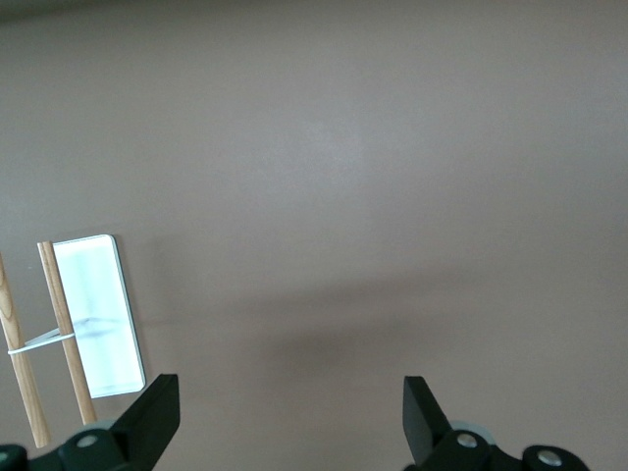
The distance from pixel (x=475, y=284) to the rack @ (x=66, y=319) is 54.4 centimeters.
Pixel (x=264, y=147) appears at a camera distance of 53.3 centimeters.
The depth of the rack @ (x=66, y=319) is 47.0 centimeters.
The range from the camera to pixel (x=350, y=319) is 55.4 centimeters.
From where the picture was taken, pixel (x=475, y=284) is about 54.0 centimeters away.
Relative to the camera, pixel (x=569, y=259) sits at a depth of 52.9 centimeters.
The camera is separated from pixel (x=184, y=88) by 52.9 centimeters.
